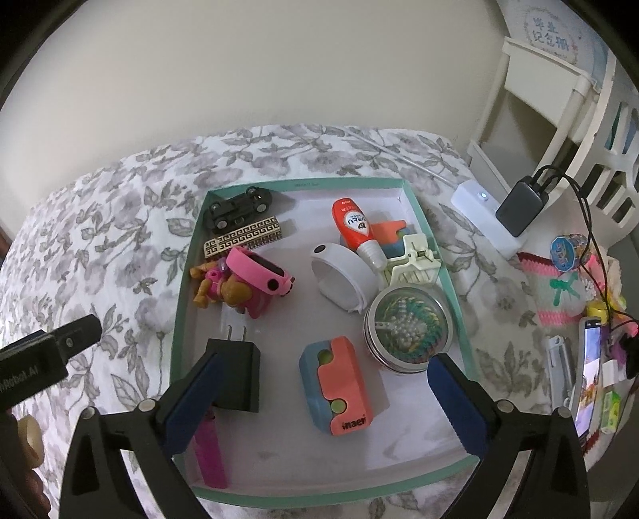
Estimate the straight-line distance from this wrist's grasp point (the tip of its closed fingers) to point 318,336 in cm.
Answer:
6.5

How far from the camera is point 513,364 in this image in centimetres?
18.1

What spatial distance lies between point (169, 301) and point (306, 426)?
0.559 ft

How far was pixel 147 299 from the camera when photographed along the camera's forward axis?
0.205 metres

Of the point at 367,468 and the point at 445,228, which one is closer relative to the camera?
the point at 367,468

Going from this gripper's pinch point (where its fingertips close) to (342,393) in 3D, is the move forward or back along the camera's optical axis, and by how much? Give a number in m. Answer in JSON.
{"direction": "forward", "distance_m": 0.024}

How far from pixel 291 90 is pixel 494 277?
0.422m

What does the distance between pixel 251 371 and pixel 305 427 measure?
0.059 metres

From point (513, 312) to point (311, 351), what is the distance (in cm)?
21.9

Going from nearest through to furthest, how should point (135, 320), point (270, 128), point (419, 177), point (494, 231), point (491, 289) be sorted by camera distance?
1. point (135, 320)
2. point (491, 289)
3. point (494, 231)
4. point (419, 177)
5. point (270, 128)

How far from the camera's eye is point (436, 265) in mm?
178

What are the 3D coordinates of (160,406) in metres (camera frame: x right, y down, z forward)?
(-0.056, 0.043, 0.063)

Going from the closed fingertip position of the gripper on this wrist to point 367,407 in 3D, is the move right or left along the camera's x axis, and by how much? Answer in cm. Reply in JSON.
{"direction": "right", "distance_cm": 2.9}

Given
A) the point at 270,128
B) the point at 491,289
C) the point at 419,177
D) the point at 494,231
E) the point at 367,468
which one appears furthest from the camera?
the point at 270,128

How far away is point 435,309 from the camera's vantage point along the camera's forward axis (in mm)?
177

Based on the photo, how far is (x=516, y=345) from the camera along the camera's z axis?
0.626ft

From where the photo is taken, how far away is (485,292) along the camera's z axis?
22.0 cm

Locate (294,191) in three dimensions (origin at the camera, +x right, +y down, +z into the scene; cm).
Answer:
(-3.3, -10.0, 25.8)

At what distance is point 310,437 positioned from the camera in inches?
6.09

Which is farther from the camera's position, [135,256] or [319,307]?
[135,256]

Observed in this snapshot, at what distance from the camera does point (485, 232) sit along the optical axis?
257 millimetres

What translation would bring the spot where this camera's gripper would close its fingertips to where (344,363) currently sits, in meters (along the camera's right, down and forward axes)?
(0.013, 0.020, 0.034)

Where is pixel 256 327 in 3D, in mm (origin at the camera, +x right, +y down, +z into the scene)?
(-56, 37, 195)

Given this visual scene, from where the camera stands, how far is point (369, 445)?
0.152 meters

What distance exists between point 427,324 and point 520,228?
0.587 feet

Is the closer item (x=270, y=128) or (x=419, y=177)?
(x=419, y=177)

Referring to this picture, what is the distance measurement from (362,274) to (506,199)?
205mm
